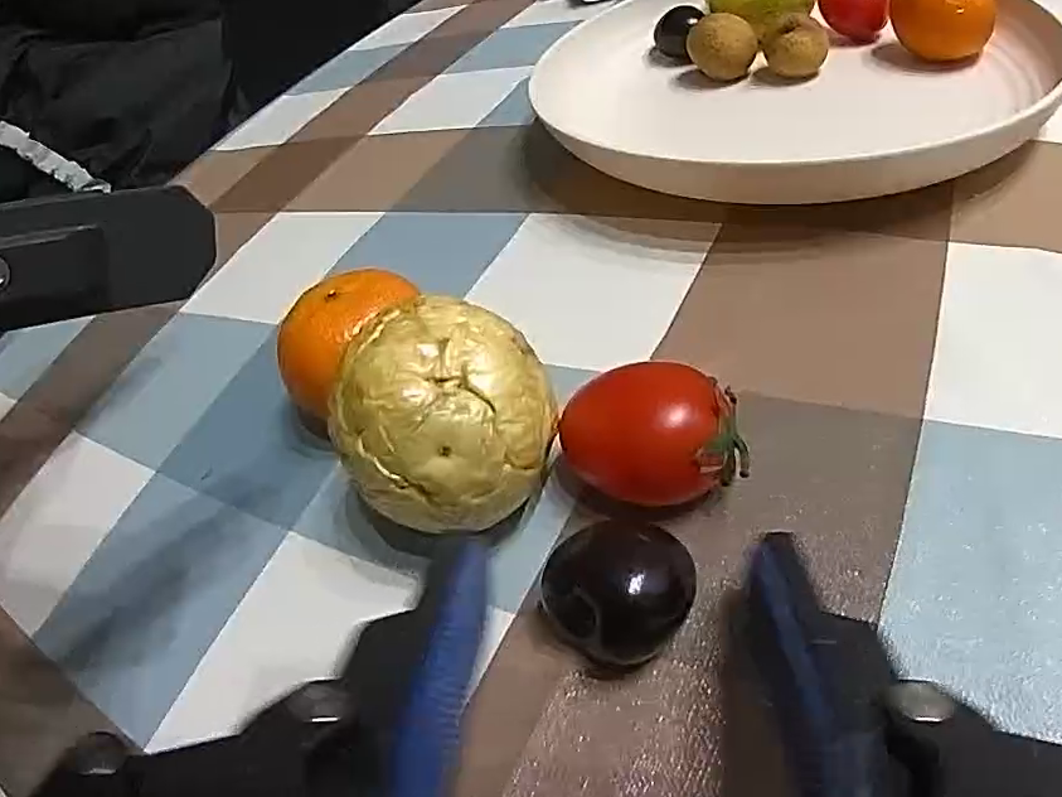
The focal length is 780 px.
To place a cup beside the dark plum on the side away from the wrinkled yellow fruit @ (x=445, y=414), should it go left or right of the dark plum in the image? Right
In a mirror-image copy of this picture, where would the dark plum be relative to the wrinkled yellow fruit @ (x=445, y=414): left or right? Left
